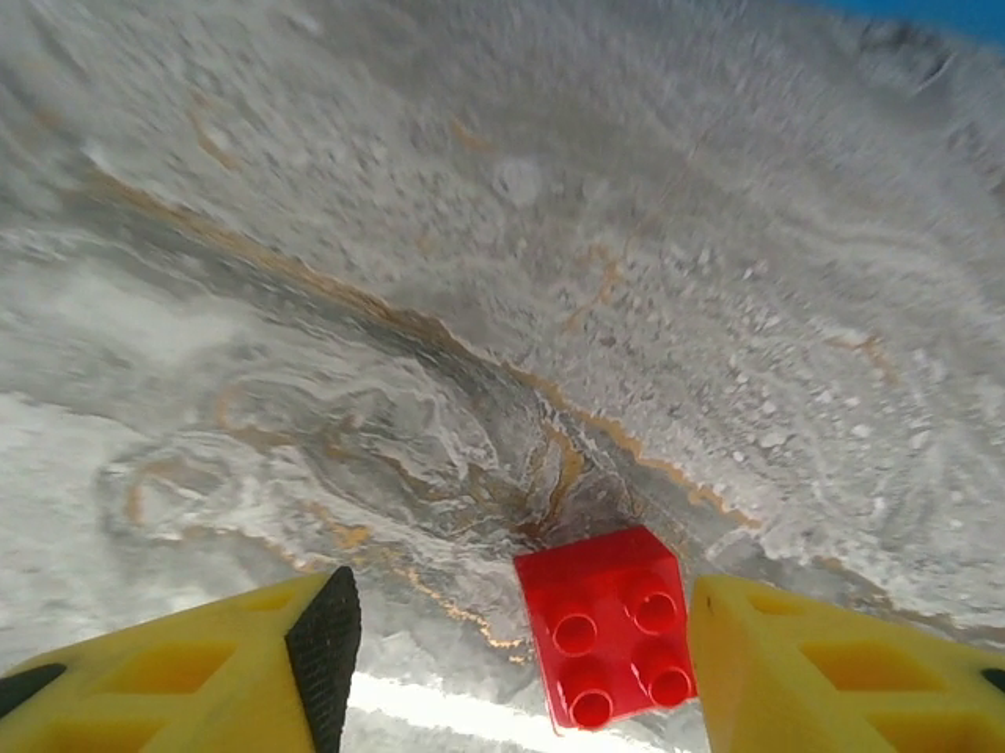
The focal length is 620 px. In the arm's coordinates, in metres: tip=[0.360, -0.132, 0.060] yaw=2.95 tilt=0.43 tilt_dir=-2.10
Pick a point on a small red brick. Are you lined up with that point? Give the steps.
Small red brick: pixel (611, 647)
Going straight down, the gripper lands at: (488, 526)
Offset right in the image ≈ 0.023 m
Offset up in the image ≈ -0.020 m
Image right, in the arm's axes = (cos(yaw), sin(yaw)) = (cos(2.95), sin(2.95)) = (-0.982, 0.190)
Image up, in the arm's axes = (-sin(yaw), cos(yaw)) = (-0.190, -0.982)
Move = offset right × image right + offset up × image up = 0.023 × (-0.982, 0.190) + (-0.020) × (-0.190, -0.982) = (-0.019, 0.024) m
New position = tip + move = (0.360, -0.132) + (-0.019, 0.024) = (0.341, -0.108) m
Distance to move = √((-0.019)² + 0.024²) = 0.031 m
Lined up (within 0.02 m)? 0.031 ≥ 0.02, so no
